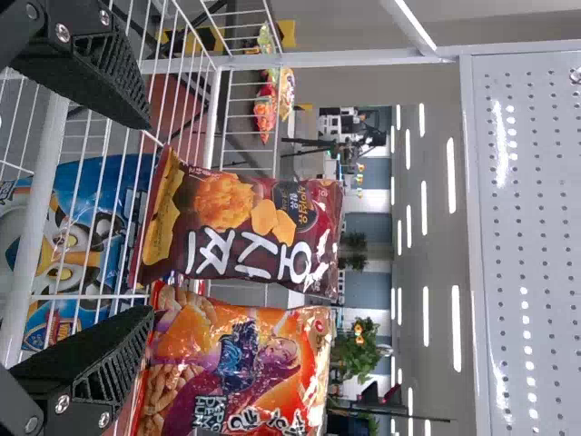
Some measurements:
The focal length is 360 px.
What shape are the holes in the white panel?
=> The holes in the panel are small and round.
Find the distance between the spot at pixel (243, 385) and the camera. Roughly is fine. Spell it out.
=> Thirty-six centimetres.
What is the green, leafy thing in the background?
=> A plant
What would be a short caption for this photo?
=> Robot gripper facing snacks on a rack
